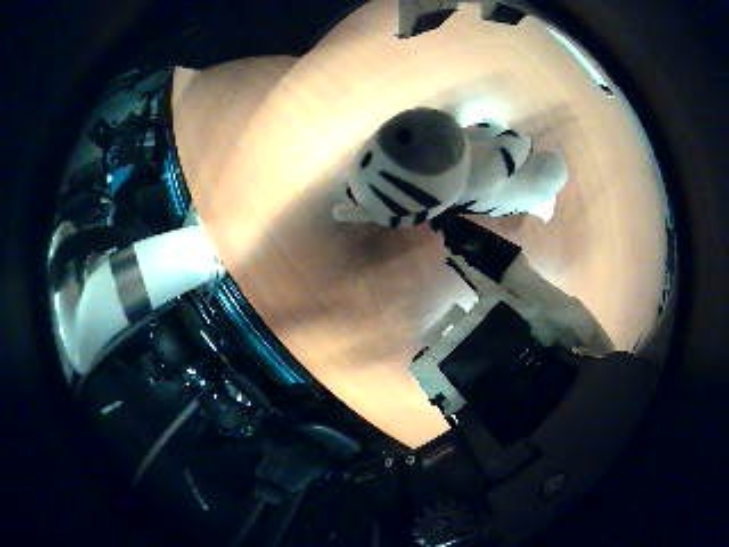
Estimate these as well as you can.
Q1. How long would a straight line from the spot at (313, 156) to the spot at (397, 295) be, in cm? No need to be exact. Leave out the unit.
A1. 13

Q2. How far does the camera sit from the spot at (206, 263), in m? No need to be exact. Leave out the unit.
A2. 0.21

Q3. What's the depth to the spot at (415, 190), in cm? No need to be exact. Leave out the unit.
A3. 6

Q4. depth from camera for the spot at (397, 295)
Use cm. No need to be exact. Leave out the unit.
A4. 14

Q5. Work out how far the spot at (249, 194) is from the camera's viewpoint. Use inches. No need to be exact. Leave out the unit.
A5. 5

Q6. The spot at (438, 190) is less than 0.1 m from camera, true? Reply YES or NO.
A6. YES.

